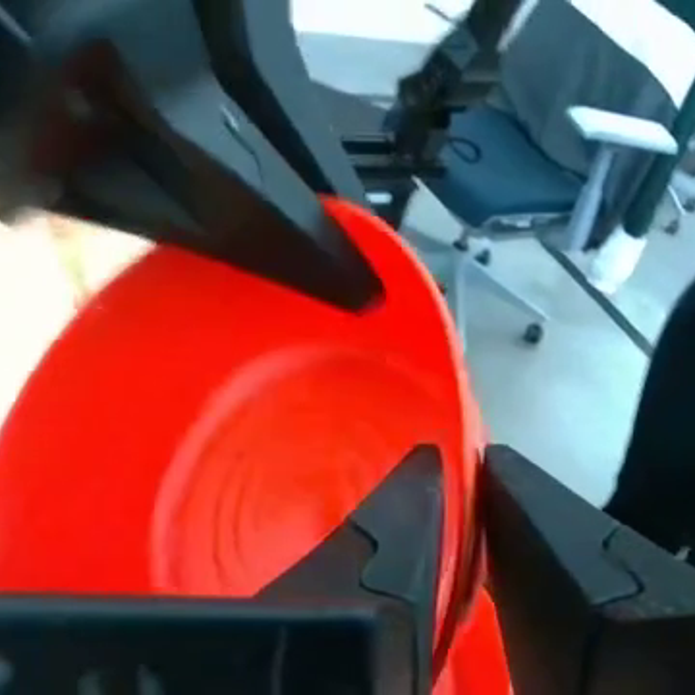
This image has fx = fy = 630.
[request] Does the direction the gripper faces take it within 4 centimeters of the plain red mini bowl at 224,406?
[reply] no
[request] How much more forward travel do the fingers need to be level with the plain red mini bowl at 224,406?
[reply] approx. 2.2 inches
